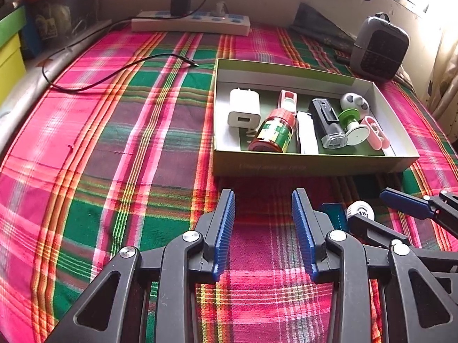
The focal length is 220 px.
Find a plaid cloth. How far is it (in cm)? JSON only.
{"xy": [108, 168], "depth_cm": 15.9}
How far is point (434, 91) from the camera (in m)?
0.47
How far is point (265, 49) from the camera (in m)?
0.38
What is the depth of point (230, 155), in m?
0.16
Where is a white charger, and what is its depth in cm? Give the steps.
Pixel: (243, 114)
Endpoints: (229, 107), (259, 110)
Size in the image = √((259 - 229)² + (110 - 107)²) = 30 px
True size ≈ 3.1 cm
Depth = focal length · true size / size in the image = 220 · 3.1 / 30 = 22.7 cm
